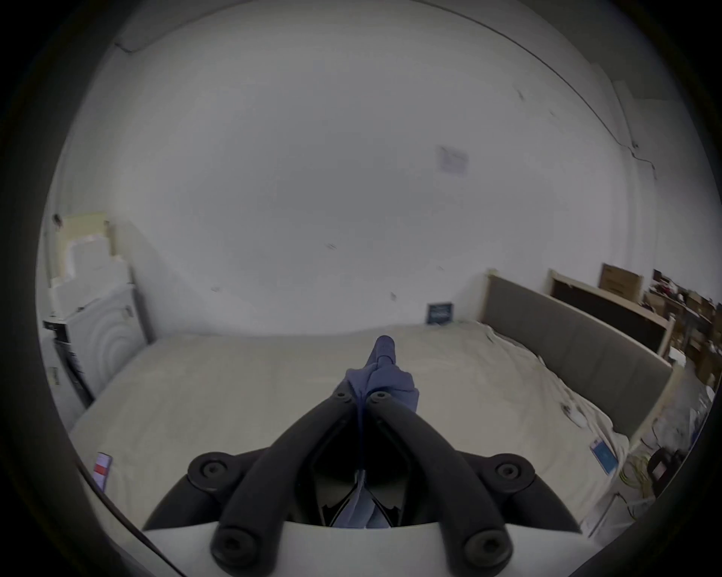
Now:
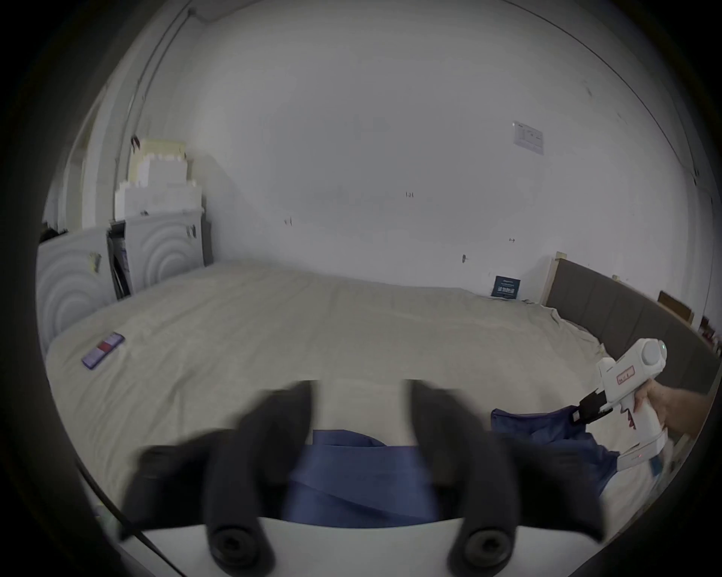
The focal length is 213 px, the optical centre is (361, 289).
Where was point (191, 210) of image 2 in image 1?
[122, 289]
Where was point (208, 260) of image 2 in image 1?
[149, 337]
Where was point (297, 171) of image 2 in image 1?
[214, 235]
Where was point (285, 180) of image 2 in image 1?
[204, 245]
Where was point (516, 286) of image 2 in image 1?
[449, 309]
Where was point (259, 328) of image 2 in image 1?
[221, 431]
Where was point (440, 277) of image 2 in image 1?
[373, 318]
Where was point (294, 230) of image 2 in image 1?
[223, 296]
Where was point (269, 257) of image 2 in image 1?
[206, 325]
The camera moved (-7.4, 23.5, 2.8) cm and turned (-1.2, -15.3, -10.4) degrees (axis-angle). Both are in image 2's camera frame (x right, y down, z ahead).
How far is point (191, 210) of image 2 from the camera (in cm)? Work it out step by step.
Same point in image 1: (122, 289)
Lens distortion: too large to triangulate
Depth by eye ≈ 93.7 cm
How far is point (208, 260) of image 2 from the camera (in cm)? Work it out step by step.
Same point in image 1: (149, 337)
Lens distortion: too large to triangulate
Depth by eye ≈ 124.9 cm
